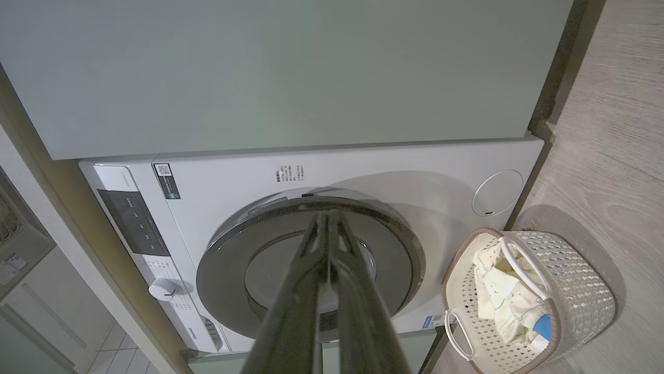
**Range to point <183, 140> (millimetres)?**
372 mm

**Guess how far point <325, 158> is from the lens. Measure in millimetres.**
413 mm

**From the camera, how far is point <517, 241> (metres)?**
0.426 m

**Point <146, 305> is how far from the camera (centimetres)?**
56.5 cm

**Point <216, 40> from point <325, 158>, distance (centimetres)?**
21.7 cm

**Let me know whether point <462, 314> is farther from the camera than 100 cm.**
no

